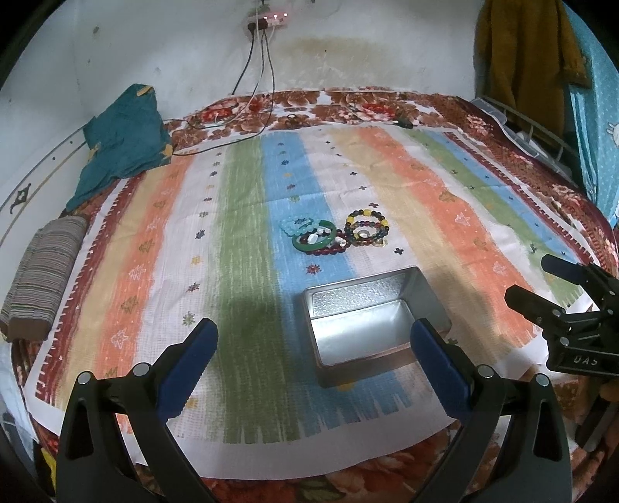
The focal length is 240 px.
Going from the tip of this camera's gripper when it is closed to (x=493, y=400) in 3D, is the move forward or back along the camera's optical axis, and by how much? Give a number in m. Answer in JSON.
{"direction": "back", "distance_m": 0.083}

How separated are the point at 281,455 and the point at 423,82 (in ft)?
4.689

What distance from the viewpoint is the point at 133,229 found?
1.379 feet

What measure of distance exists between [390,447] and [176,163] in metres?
0.818

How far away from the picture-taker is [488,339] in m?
0.242

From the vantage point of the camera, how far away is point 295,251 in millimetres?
373

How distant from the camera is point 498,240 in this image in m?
0.379

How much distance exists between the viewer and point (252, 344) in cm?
26.5

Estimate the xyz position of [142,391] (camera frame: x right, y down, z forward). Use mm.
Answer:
(-57, 45, 54)

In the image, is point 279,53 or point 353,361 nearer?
point 353,361

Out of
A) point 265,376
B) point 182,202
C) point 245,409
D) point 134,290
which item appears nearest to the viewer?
point 245,409

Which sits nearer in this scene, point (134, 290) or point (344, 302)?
point (344, 302)

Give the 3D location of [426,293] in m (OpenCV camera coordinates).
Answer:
(0.129, 0.043, 0.248)

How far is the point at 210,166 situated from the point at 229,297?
43.5 centimetres

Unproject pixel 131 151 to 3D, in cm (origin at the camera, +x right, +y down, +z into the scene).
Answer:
(-64.7, -36.9, 59.8)

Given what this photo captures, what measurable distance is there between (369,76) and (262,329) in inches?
45.05

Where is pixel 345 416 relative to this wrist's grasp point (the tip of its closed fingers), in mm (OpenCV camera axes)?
(32, 128, 69)

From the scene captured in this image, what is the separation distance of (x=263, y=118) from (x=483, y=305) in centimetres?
90.6

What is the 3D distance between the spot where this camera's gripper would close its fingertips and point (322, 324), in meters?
0.162

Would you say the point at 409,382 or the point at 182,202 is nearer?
the point at 409,382

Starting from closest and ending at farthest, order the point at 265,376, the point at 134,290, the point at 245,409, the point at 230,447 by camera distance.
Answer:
the point at 230,447, the point at 245,409, the point at 265,376, the point at 134,290

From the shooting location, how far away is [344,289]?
26.3cm

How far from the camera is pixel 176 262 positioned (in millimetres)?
356

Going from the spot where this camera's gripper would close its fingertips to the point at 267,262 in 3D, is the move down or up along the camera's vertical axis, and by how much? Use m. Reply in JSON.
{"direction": "up", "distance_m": 0.024}

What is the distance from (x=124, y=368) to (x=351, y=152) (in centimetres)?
68.4

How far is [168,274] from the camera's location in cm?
33.9

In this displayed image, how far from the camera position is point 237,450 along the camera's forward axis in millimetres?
169
